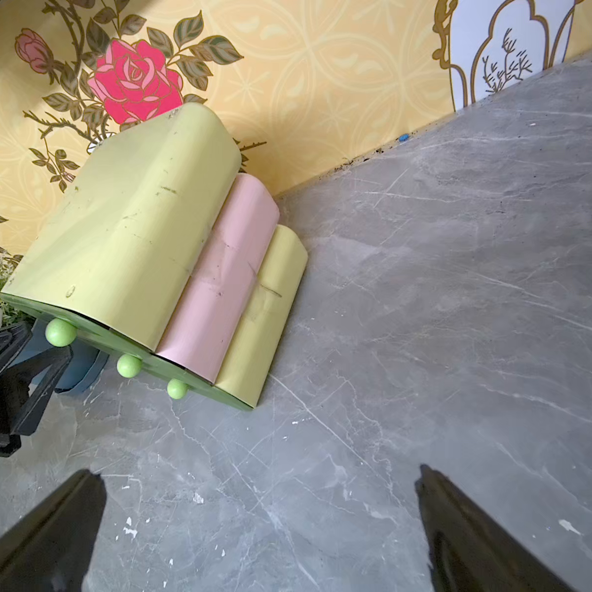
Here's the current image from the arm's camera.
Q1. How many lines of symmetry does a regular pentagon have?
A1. A regular pentagon has five lines of symmetry.

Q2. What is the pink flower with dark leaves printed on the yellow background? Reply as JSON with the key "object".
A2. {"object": "rose"}

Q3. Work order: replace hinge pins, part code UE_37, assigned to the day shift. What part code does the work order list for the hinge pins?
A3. UE_37

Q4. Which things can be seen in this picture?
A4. A small yellow, pink and green cabinet with round knobs, a grey veined surface, a floral yellow wall, a blue pot and dark gripper parts are in view.

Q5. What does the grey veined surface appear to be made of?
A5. Marble or a marble-look material

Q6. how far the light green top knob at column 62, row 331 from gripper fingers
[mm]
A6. Approximately 249mm

